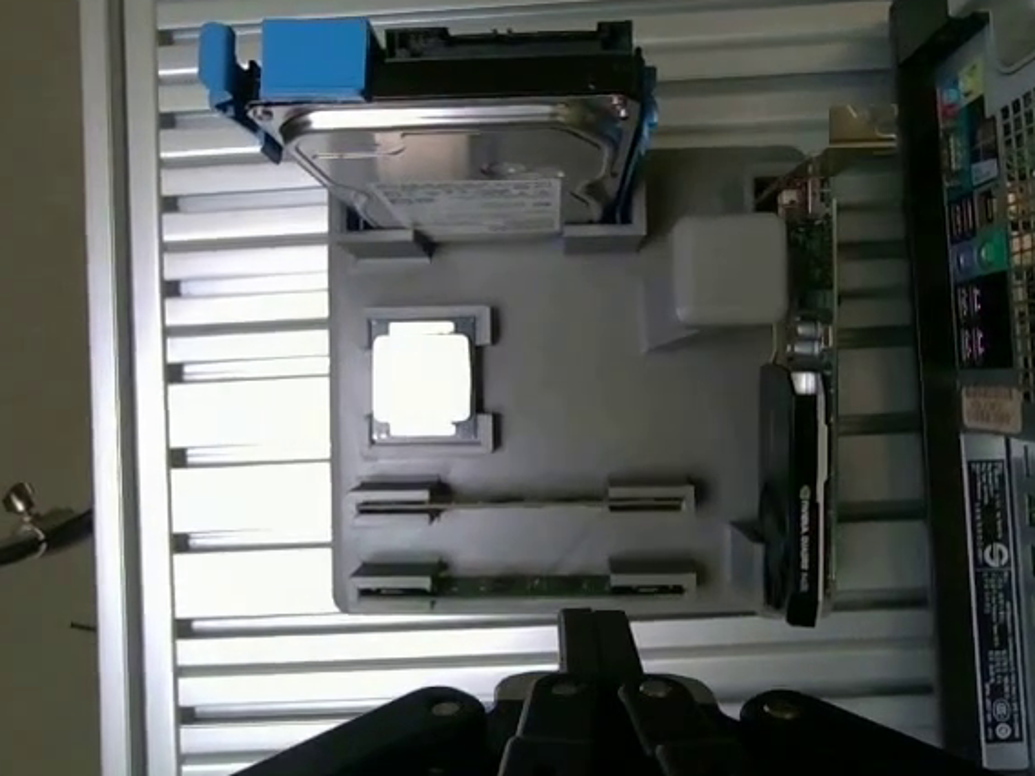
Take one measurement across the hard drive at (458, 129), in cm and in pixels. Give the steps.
True span ≈ 11.0 cm
Edges: (245, 127), (650, 132)
Span in the image = √((650 - 245)² + (132 - 127)²) = 405 px
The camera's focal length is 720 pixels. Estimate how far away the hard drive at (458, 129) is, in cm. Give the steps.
Depth = focal length · true span / span in the image = 720 · 11.0 / 405 = 19.6 cm
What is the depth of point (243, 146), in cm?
34.1
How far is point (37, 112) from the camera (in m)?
1.284
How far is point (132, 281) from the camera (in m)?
0.341
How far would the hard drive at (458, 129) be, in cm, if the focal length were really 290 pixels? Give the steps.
Depth = focal length · true span / span in the image = 290 · 11.0 / 405 = 7.9 cm
